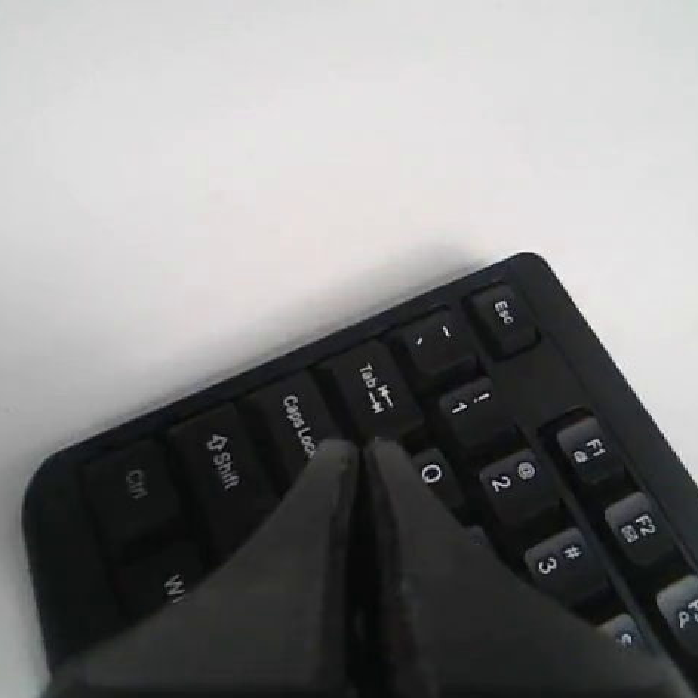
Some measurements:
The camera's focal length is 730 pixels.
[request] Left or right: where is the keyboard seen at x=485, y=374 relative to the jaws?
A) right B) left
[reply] A
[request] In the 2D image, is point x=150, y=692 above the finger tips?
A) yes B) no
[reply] B
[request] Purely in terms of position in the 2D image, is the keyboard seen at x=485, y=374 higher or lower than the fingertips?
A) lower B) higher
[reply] B
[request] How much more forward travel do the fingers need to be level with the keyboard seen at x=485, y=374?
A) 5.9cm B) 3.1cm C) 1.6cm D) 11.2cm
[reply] A
